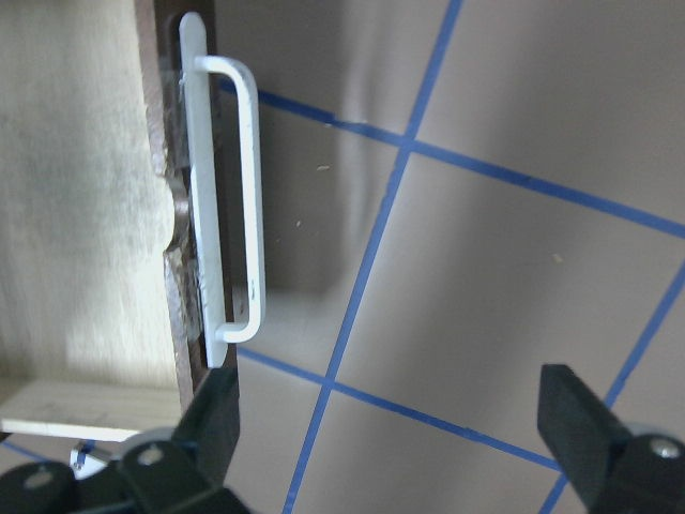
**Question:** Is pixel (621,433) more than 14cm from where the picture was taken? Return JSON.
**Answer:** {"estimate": false}

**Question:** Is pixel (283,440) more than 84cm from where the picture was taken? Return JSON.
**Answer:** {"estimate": false}

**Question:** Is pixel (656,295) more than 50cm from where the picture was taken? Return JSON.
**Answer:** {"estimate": false}

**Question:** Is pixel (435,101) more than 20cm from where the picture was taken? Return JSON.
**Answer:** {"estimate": true}

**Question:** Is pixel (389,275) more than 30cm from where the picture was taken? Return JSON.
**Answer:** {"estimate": true}

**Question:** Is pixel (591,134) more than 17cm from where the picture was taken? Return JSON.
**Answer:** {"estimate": true}

